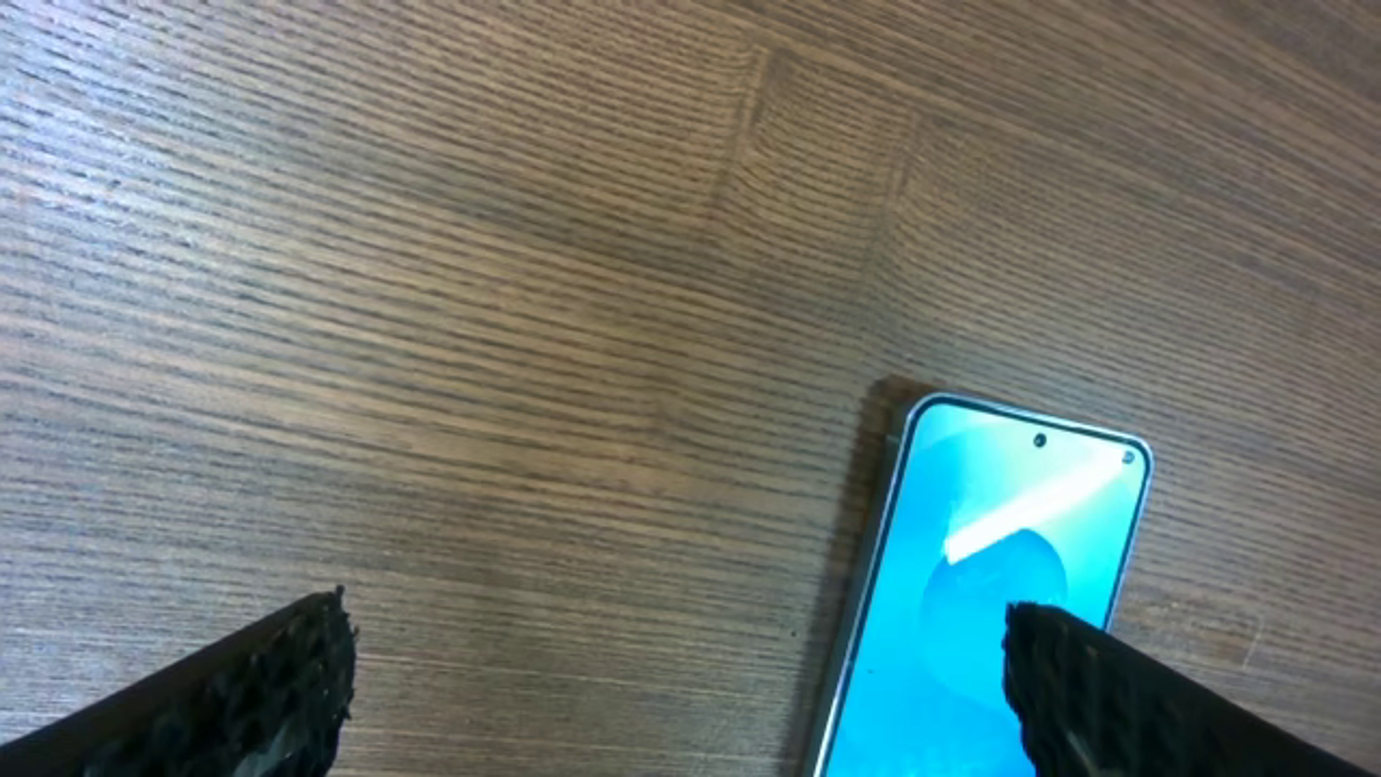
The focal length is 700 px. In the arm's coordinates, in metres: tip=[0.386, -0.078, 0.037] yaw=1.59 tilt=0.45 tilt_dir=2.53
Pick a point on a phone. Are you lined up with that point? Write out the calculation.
Phone: at (1015, 497)
Where the gripper would land: (619, 532)
Gap right in the image ~ 0.090 m
Gap up in the image ~ 0.004 m
Image right, in the arm's axes = (cos(yaw), sin(yaw)) = (cos(1.59), sin(1.59)) = (-0.019, 1.000)
Image up, in the arm's axes = (-sin(yaw), cos(yaw)) = (-1.000, -0.019)
Move = gap right * image right + gap up * image up = 0.090 * (-0.019, 1.000) + 0.004 * (-1.000, -0.019) = (-0.006, 0.090) m
Target = tip + move = (0.386, -0.078) + (-0.006, 0.090) = (0.380, 0.012) m
Length of the move = sqrt((-0.006)**2 + 0.090**2) = 0.090 m
Lined up (within 0.02 m)? 0.090 >= 0.02, so no
